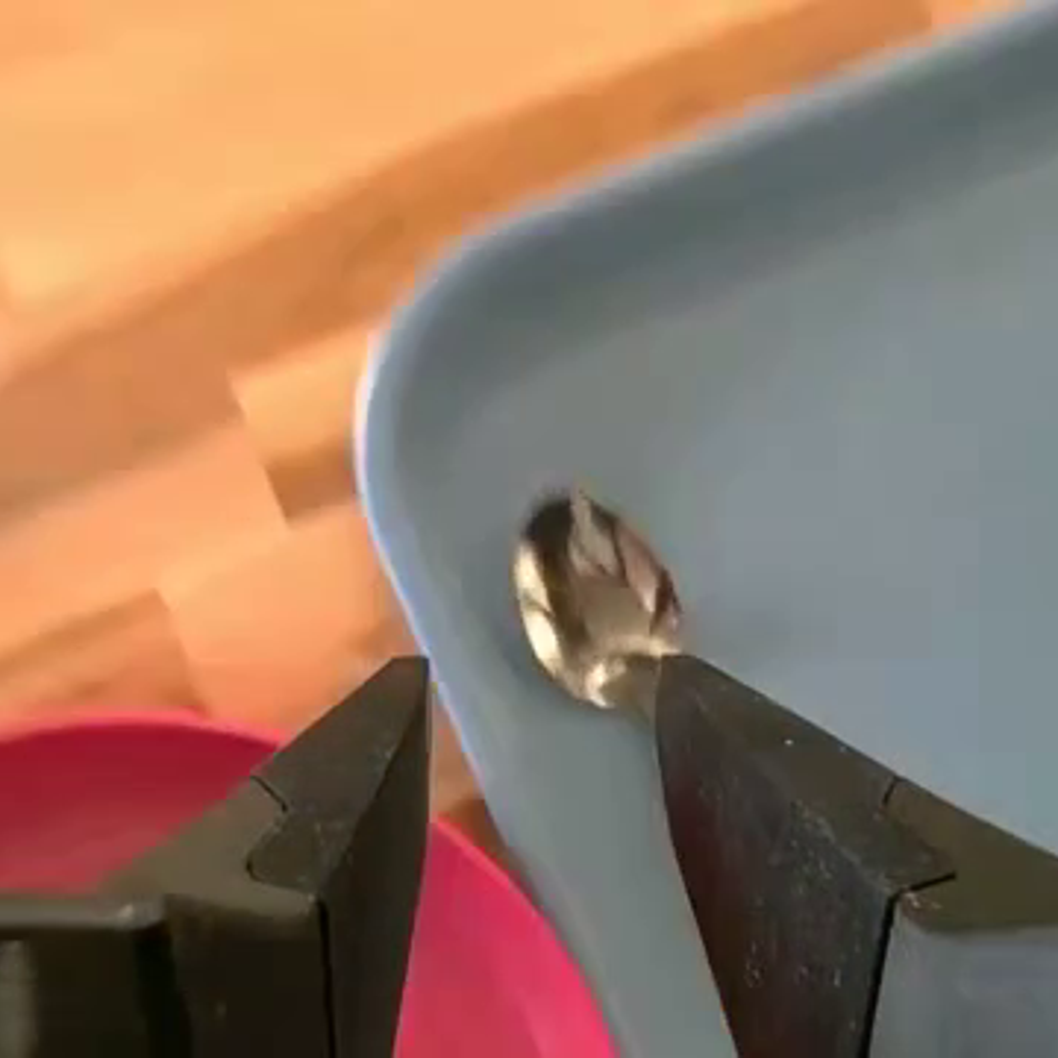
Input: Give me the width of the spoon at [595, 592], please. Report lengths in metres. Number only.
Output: 0.051
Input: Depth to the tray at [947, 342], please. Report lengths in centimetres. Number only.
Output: 27.8
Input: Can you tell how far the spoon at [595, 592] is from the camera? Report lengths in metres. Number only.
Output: 0.250
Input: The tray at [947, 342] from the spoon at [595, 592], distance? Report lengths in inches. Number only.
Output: 5.2
